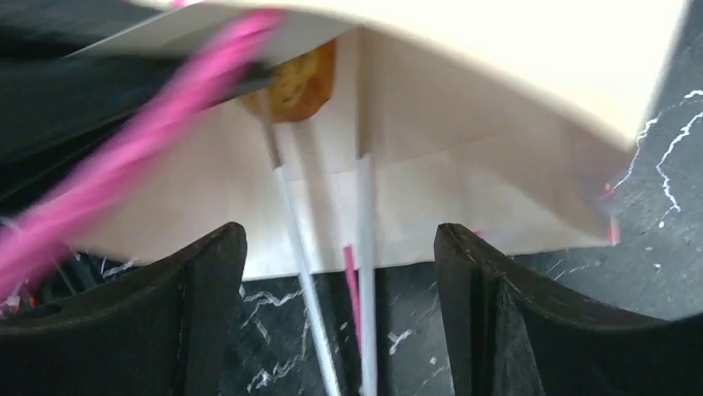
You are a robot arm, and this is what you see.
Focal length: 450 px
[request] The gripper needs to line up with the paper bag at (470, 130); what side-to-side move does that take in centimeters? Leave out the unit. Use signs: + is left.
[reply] -6.4
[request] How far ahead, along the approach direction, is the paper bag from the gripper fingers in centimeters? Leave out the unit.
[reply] 8.0
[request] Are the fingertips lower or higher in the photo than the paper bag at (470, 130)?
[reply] lower
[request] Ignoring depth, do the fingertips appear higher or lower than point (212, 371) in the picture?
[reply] higher
